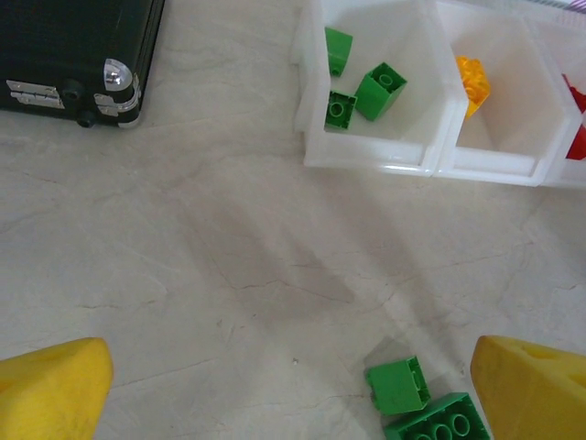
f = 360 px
Tell me how far into the scene the surface at (417,80) sits, measured from the camera. Round it.

34 cm.

Tell me how far into the scene the surface at (104,51) sits, measured from the camera. Round it.

25 cm.

Tell me how far into the scene the surface at (385,350) sits, measured from the camera. Round it.

28 cm.

Tell me how far into the scene the surface at (457,225) sits, measured from the camera. Round it.

34 cm.

